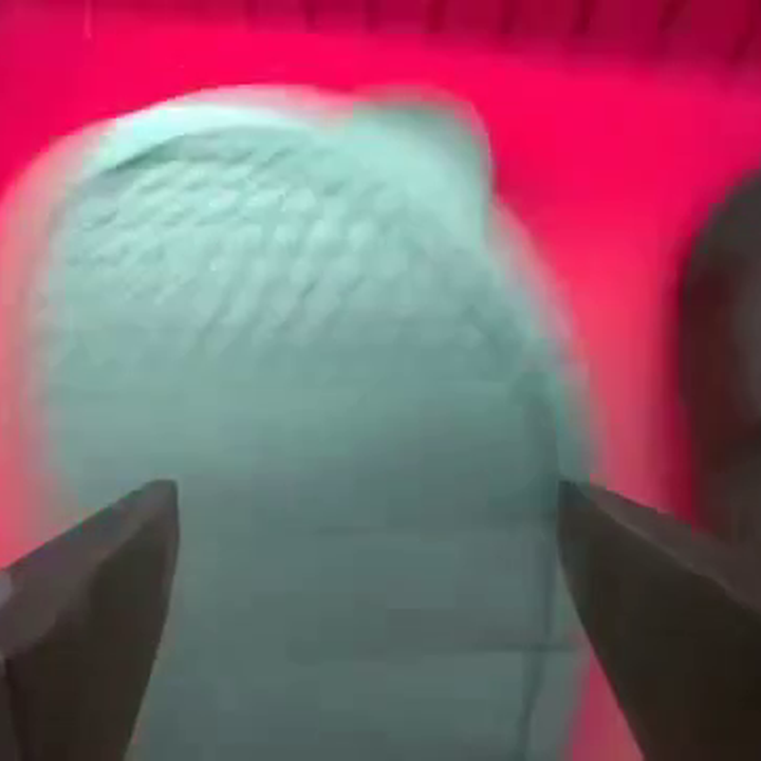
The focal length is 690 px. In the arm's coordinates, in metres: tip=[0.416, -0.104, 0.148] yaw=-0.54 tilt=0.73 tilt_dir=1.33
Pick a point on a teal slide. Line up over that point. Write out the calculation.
Teal slide: pixel (275, 362)
Spot straight below the gripper: (389, 510)
Offset right in the picture: about -0.016 m
Offset up in the picture: about 0.023 m
Picture right, in the arm's axes = (cos(yaw), sin(yaw)) = (cos(-0.54), sin(-0.54)) = (0.858, -0.514)
Picture up, in the arm's axes = (-sin(yaw), cos(yaw)) = (0.514, 0.858)
Move = offset right * picture right + offset up * picture up = -0.016 * (0.858, -0.514) + 0.023 * (0.514, 0.858) = (-0.002, 0.028) m
Target = tip + move = (0.416, -0.104) + (-0.002, 0.028) = (0.414, -0.076) m
Length of the move = sqrt((-0.002)^2 + 0.028^2) = 0.028 m
Lined up already (within 0.02 m)? 0.028 >= 0.02, so no
